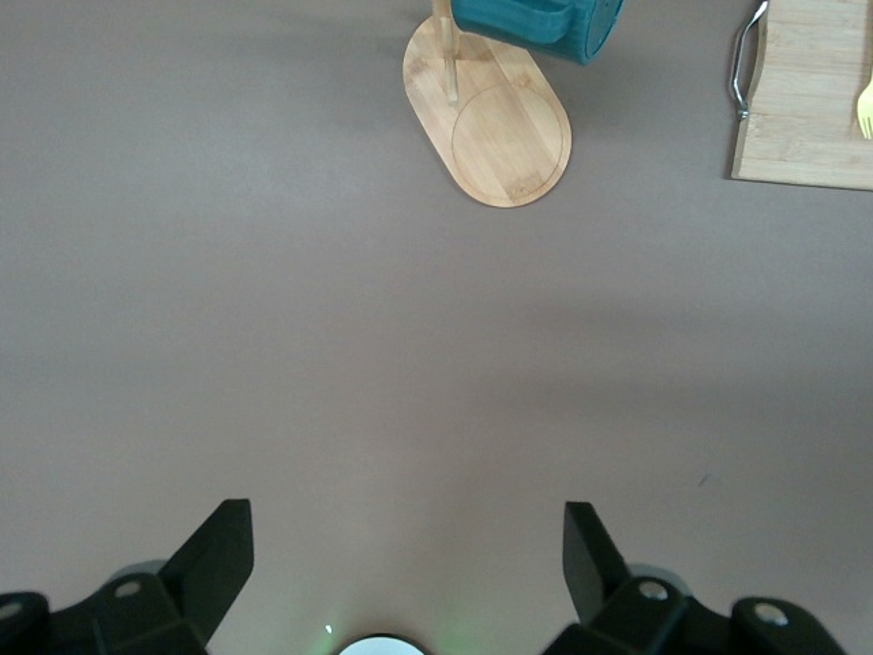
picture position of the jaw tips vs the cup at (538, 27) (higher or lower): lower
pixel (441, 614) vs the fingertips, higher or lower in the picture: lower
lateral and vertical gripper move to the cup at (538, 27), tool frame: right by 6.8 centimetres, up by 23.2 centimetres
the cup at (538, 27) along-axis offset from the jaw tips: 17.2 centimetres
